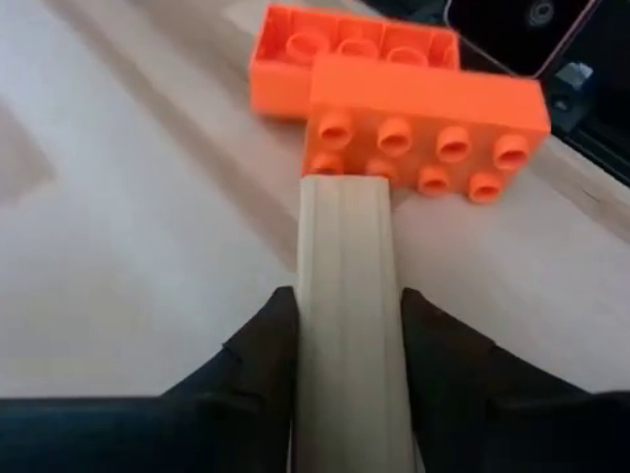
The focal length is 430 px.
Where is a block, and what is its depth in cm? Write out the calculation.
Position in the image: (437, 129)
Edges: (309, 117), (538, 144)
Span in pixels = √((538 − 309)² + (144 − 117)²) = 231 px
True span ≈ 5.9 cm
Depth = focal length × true span / span in pixels = 430 × 5.9 / 231 = 11.0 cm
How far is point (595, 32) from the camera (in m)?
0.147
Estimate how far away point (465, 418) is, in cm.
6.6
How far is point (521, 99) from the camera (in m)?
0.108
